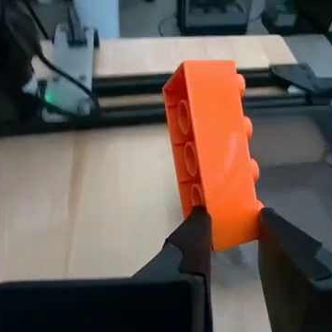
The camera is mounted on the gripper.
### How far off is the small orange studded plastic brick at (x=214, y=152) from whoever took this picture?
100 mm

